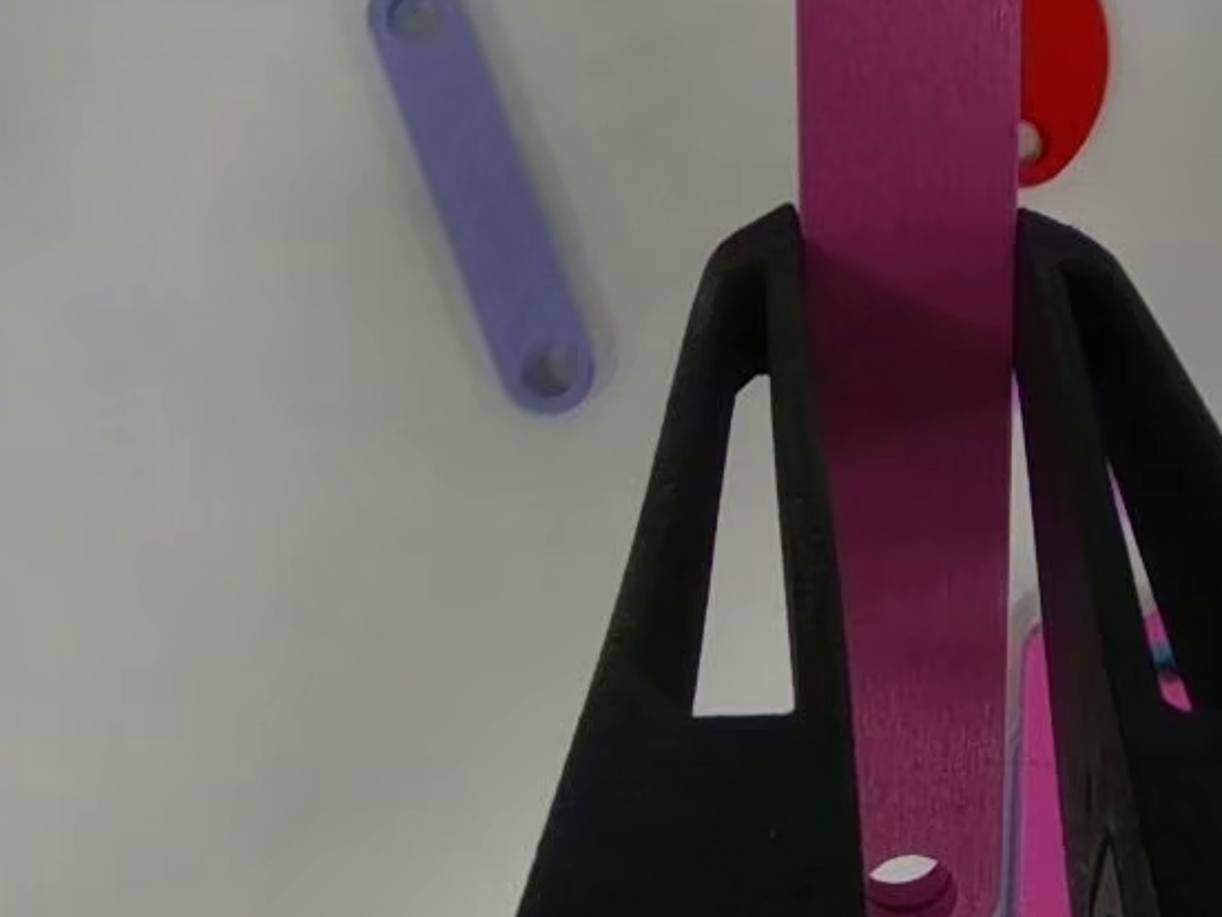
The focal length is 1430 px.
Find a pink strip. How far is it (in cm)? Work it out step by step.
Location: (897, 335)
Opposite edges: (806, 248), (1012, 248)
Span in the image = 1012 - 806 = 206 px
Real span: about 1.7 cm
Depth = focal length * real span / span in the image = 1430 * 1.7 / 206 = 11.8 cm
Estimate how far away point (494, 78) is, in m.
0.277
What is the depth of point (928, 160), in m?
0.117
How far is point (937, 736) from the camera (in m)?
0.132
